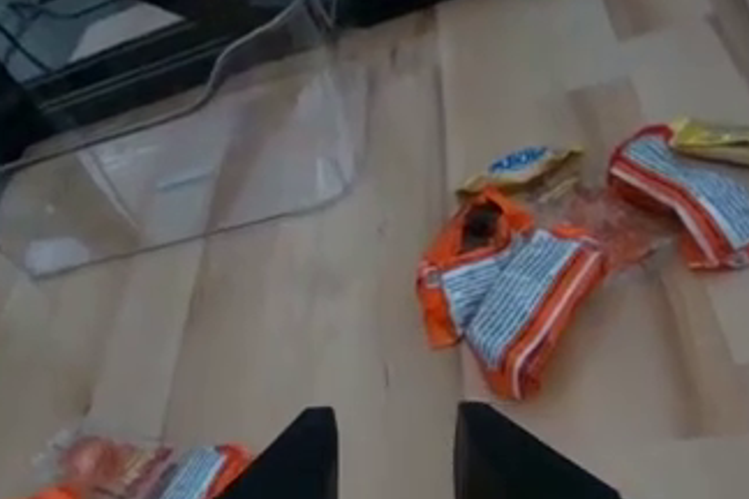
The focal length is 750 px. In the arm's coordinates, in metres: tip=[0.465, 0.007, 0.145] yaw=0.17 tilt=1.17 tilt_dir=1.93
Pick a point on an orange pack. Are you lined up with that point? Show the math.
Orange pack: at (491, 220)
Going straight down, the gripper lands: below the image
Error right in the image ≈ 0.018 m
Error up in the image ≈ 0.181 m
Image right, in the arm's axes = (cos(yaw), sin(yaw)) = (cos(0.17), sin(0.17)) = (0.986, 0.169)
Image up, in the arm's axes = (-sin(yaw), cos(yaw)) = (-0.169, 0.986)
Move = error right × image right + error up × image up = 0.018 × (0.986, 0.169) + 0.181 × (-0.169, 0.986) = (-0.013, 0.182) m
Target = tip + move = (0.465, 0.007) + (-0.013, 0.182) = (0.452, 0.189) m
Distance to move = √((-0.013)² + 0.182²) = 0.182 m
Lined up (within 0.02 m)? 0.182 ≥ 0.02, so no
